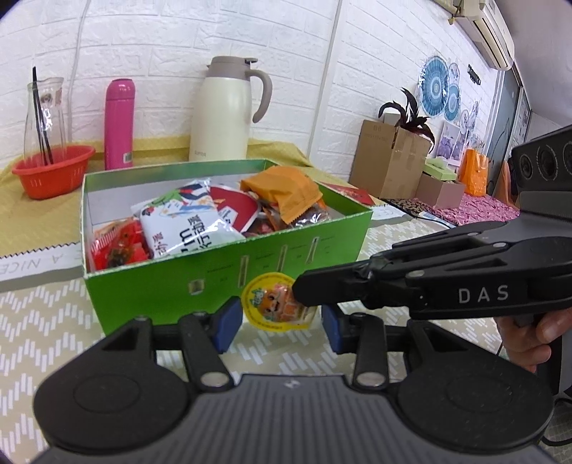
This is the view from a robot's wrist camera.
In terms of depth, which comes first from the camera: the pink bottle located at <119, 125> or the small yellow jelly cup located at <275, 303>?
the small yellow jelly cup
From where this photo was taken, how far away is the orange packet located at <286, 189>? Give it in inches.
9.9 inches
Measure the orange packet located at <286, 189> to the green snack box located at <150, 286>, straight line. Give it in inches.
6.1 inches
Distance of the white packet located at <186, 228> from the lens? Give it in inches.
7.1 inches
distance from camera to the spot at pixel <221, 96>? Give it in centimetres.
46.9 centimetres
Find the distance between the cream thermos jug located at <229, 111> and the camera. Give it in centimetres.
48.7 centimetres
